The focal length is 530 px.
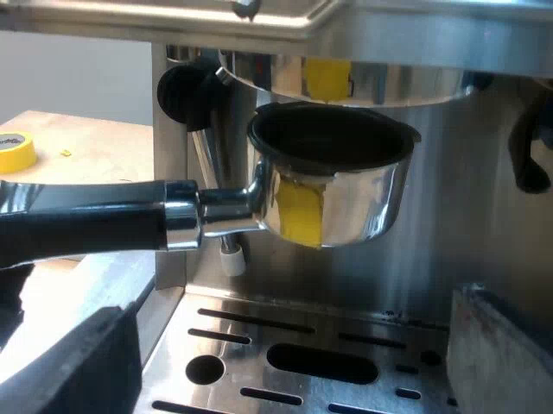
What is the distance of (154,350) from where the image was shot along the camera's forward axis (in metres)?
0.270

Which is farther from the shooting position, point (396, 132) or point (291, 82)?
point (396, 132)

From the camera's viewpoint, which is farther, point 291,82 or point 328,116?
point 328,116

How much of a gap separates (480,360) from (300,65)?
90 millimetres

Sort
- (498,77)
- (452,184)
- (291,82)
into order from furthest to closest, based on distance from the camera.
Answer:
(452,184), (498,77), (291,82)

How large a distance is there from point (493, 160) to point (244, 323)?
15.3 centimetres

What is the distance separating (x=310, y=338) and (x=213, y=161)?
0.351 feet

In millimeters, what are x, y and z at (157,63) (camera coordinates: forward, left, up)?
(263, 63, 76)

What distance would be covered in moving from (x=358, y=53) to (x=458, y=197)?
0.511 feet

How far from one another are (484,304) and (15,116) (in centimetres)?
77.0

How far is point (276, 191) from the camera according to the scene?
0.177 m

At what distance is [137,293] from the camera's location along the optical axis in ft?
1.025

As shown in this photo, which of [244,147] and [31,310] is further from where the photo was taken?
[31,310]

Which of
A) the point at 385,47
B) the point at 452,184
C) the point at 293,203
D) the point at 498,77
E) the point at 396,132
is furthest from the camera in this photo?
the point at 452,184

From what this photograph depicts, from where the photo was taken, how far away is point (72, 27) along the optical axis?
13.5cm

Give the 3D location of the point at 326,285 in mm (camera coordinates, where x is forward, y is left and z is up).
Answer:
(299, -24, -40)

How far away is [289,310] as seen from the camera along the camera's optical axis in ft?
0.990

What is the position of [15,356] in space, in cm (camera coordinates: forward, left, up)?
(26.7, 13.5, -7.0)

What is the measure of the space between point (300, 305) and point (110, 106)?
1.641ft

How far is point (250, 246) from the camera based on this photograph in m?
0.294

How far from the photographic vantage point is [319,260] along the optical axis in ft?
0.960

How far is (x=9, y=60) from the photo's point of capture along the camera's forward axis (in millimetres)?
695

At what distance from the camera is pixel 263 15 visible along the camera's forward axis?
0.125 metres
